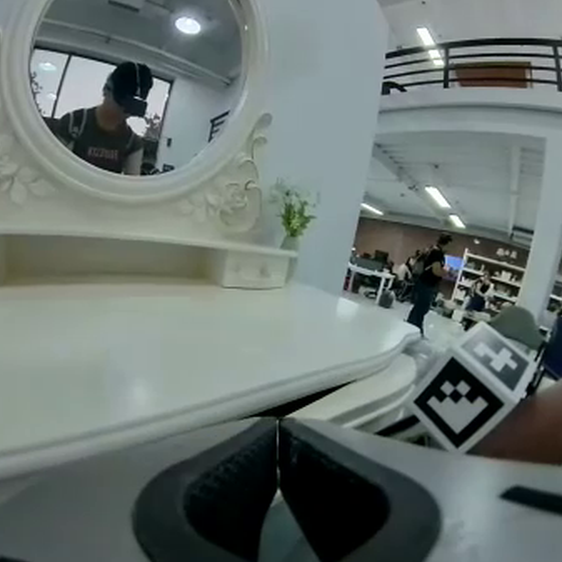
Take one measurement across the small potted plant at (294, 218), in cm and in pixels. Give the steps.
Physical size ≈ 16.8 cm
Opposite edges: (294, 185), (294, 249)
Size in the image = 249 - 185 = 64 px
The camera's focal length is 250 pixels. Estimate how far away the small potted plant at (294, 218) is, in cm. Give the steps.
Distance from the camera = focal length · physical size / size in the image = 250 · 16.8 / 64 = 65.6 cm
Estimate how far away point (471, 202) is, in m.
3.797
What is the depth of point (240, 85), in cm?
50.3
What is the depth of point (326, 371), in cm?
25.4
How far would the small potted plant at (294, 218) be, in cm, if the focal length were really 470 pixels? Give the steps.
Distance from the camera = focal length · physical size / size in the image = 470 · 16.8 / 64 = 123.4 cm
